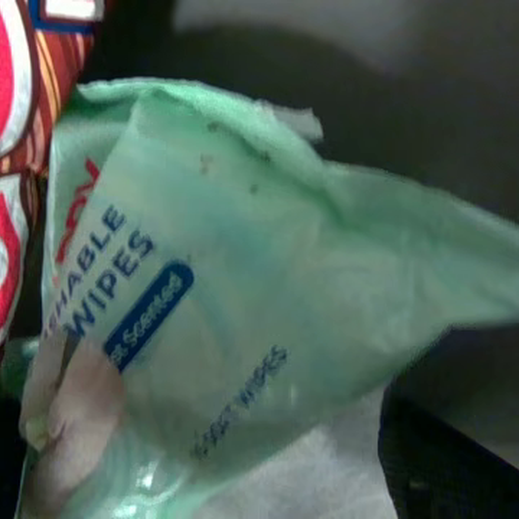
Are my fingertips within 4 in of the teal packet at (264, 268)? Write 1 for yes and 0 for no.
1
